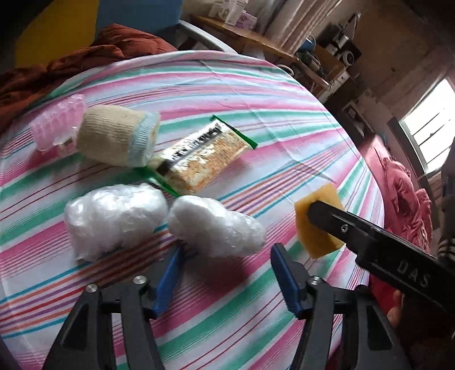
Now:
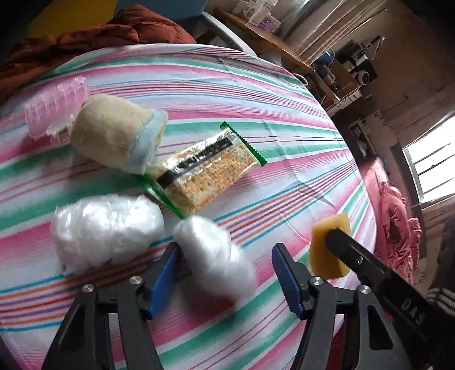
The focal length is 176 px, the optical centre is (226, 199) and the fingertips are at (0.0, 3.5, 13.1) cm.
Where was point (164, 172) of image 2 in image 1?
[162, 162]
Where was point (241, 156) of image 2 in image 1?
[232, 141]
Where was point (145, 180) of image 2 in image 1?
[147, 172]
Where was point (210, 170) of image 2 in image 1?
[203, 156]
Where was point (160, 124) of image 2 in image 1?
[153, 122]
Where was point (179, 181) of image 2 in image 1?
[176, 167]
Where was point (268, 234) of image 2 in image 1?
[270, 210]
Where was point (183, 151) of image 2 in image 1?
[178, 143]
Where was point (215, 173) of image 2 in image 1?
[208, 158]
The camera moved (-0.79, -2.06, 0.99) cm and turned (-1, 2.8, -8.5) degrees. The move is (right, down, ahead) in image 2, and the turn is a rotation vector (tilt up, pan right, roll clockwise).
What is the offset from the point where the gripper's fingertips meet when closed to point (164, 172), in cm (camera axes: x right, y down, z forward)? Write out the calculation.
Same point in image 1: (162, 162)
Lens distortion: small
With the camera's turn undone = (162, 162) rotated by (1, -2.8, 8.5) degrees = (158, 148)
Parallax in y = 148 − 172 = -24 px
Pixels from centre = 148 − 199 = -51 px
Depth = (focal length × move down − pixels from centre × move ahead) / parallax = (176 × (-2.06) − (-51) × 0.99) / (-24) = (-362.56 − (-50.49)) / (-24) = -312.07 / (-24) = 13.0 cm
Right of the camera ≈ -4.8 cm
Down from the camera ≈ -2.1 cm
From the fingertips = (right, down, depth) − fingertips = (-4.8, -2.1, 13.0) − (0.0, 3.5, 13.1) = (-4.8, -5.6, -0.1) cm
Is that point where the fingertips would close? no
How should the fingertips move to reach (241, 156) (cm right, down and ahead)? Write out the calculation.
Same point in image 1: (232, 141)
Lens distortion: too large to triangulate
Estimated depth ≈ 15.9 cm
Right of the camera = (x − centre x) × depth / focal length = (241 − 226) × 15.9 / 176 = 1.4 cm
Down from the camera = (y − centre y) × depth / focal length = (156 − 199) × 15.9 / 176 = -3.9 cm
From the fingertips = (right, down, depth) − fingertips = (1.4, -3.9, 15.9) − (0.0, 3.5, 13.1) = (1.4, -7.4, 2.8) cm
Is that point where the fingertips would close? no
